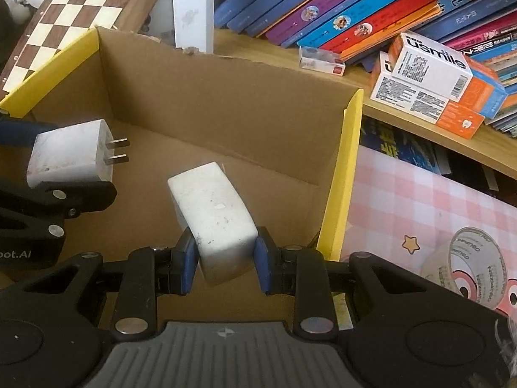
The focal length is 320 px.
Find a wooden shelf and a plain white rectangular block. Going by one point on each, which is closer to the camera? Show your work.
Wooden shelf: pixel (444, 135), depth ≈ 29.9 cm
Plain white rectangular block: pixel (212, 215), depth ≈ 13.3 cm
Comparison: 13.3 < 29.9
Answer: plain white rectangular block
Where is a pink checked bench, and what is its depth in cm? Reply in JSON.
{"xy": [424, 215], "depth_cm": 27.6}
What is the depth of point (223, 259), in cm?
12.6
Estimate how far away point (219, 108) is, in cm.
27.0
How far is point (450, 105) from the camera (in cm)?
28.0
